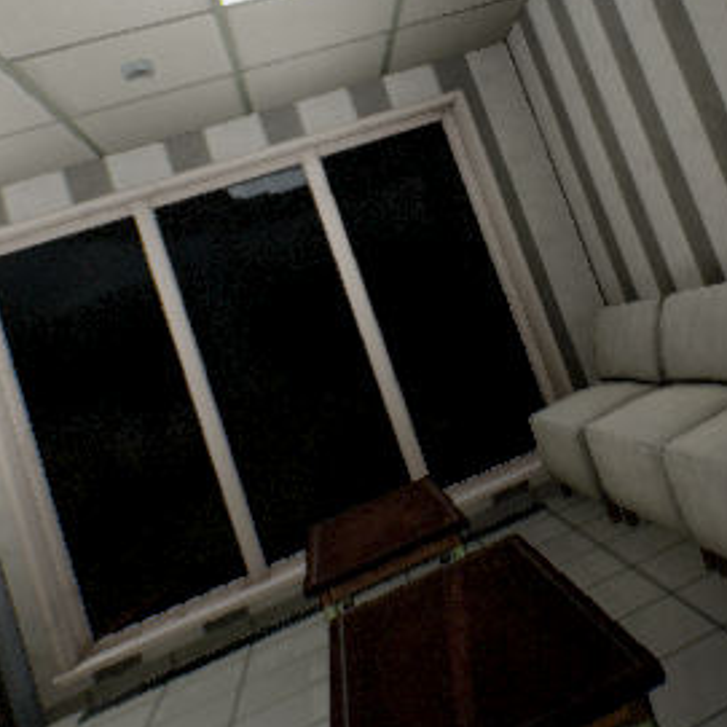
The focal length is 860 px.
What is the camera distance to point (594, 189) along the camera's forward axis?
5.63 metres

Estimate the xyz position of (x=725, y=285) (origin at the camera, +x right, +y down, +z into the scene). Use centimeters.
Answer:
(186, -39, 418)

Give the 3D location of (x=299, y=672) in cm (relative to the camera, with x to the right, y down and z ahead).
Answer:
(-27, 153, 508)

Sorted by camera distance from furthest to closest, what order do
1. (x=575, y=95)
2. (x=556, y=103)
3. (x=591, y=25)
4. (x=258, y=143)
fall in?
(x=258, y=143) > (x=556, y=103) > (x=575, y=95) > (x=591, y=25)

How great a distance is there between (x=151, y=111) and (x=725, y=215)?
356cm

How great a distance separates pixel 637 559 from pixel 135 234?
404 centimetres

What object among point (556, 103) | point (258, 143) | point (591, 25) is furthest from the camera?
point (258, 143)

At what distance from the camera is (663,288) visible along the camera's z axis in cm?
512

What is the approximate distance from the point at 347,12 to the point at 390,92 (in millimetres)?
1552

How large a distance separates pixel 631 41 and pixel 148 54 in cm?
258

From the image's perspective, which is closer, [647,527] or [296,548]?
[647,527]

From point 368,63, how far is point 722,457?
150 inches

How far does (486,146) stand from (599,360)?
1.81 metres

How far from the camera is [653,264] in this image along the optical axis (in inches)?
202

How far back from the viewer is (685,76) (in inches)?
151

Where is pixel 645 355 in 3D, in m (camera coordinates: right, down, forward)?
(1.74, -0.05, 5.17)

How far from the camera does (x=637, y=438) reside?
163 inches

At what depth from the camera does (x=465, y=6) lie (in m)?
5.21

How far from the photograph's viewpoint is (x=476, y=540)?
19.8 feet

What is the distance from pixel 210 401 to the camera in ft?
20.9

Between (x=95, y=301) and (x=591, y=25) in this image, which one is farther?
(x=95, y=301)

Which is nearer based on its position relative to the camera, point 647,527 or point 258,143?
point 647,527

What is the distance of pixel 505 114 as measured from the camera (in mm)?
6302
